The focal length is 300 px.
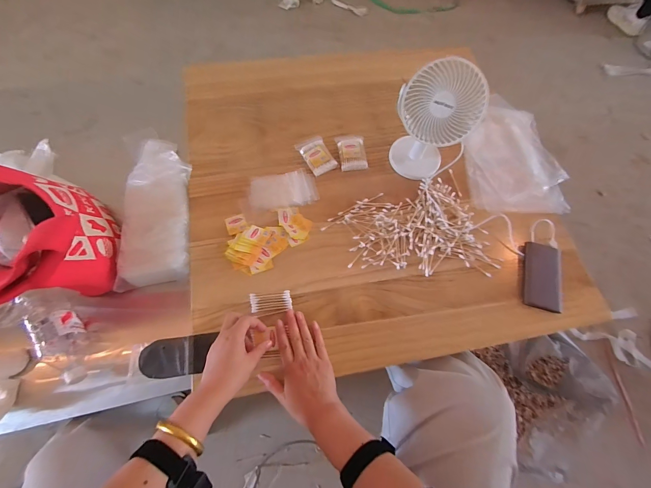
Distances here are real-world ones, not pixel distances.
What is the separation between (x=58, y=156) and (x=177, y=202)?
0.358 meters

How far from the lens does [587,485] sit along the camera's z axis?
0.894 meters

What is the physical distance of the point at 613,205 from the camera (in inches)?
47.51

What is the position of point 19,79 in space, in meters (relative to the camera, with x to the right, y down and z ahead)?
(-1.283, -0.691, 1.247)

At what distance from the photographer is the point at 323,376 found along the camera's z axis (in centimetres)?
47.8

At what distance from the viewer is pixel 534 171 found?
0.687 m

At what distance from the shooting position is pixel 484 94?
499 millimetres

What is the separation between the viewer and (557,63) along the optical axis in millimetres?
1566

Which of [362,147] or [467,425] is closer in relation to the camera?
[467,425]

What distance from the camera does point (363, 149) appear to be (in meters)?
0.666

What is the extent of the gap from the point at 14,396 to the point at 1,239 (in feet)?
0.903

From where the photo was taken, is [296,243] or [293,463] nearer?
[296,243]

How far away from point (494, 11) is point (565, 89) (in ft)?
2.372

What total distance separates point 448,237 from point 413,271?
0.104 meters

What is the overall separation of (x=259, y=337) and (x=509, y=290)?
49.0cm

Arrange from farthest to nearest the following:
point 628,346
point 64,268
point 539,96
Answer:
1. point 539,96
2. point 628,346
3. point 64,268

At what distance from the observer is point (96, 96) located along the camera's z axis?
70.0 centimetres

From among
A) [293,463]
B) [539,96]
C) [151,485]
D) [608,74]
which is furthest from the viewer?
[608,74]

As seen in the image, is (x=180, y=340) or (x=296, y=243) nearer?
(x=180, y=340)

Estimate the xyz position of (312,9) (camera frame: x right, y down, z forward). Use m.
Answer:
(-0.073, -1.311, 1.665)

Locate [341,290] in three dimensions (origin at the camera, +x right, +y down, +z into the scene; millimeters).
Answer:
(29, 86, 554)

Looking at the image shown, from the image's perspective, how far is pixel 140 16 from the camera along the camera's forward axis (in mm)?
1407

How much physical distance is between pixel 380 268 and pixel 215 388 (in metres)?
0.343
